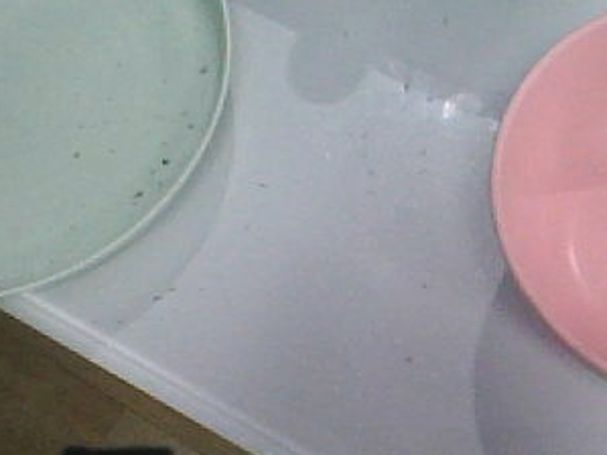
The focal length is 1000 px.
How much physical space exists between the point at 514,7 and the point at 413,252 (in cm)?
10.9

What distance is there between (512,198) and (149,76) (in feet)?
0.503

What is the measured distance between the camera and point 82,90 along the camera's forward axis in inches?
15.25

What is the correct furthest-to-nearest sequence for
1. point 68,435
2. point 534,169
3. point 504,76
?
point 68,435 > point 504,76 > point 534,169

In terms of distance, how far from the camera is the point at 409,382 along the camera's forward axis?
1.100 feet

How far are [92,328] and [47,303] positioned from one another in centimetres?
1.8

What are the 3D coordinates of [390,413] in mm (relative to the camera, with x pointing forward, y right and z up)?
(332, 29, -62)

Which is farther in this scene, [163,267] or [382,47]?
[382,47]

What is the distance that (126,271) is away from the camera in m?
0.361

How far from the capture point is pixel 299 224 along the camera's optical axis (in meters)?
0.361

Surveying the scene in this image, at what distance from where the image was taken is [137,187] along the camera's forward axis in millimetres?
367

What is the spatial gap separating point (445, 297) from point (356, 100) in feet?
0.278

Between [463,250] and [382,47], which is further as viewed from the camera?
[382,47]

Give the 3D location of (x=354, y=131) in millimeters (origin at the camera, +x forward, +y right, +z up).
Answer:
(374, 19, 36)

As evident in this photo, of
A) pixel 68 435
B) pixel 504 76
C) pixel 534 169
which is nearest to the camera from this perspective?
pixel 534 169

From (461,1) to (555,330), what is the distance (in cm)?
16.3

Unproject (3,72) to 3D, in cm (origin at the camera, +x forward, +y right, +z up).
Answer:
(39.6, -11.5, 5.9)

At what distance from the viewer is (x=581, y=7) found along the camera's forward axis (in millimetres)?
384

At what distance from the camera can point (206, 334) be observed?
34.9 centimetres

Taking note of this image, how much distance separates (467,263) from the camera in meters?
0.350

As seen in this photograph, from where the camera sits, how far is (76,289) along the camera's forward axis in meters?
0.359

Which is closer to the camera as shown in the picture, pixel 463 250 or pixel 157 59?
pixel 463 250

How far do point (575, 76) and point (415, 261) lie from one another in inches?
3.31
